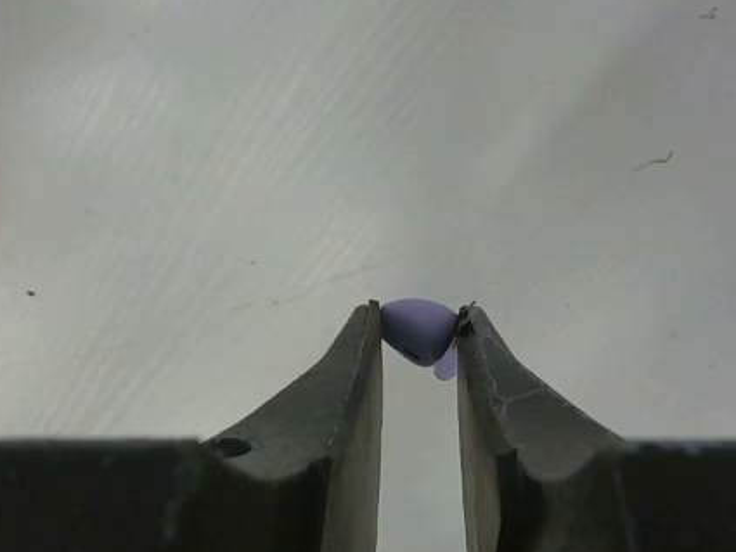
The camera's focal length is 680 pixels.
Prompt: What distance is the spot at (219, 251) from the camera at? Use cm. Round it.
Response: 29 cm

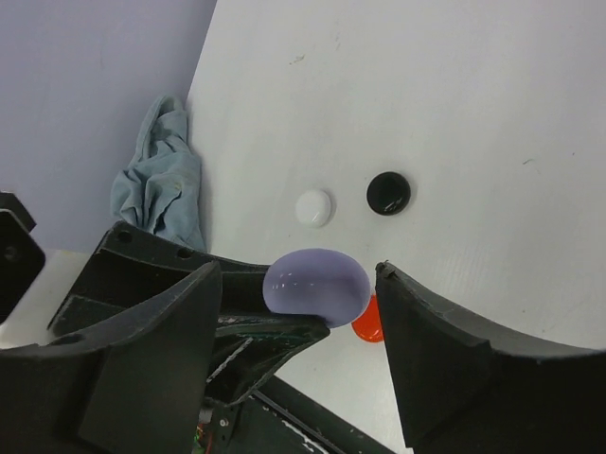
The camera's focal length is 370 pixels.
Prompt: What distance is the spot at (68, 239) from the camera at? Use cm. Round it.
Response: 65 cm

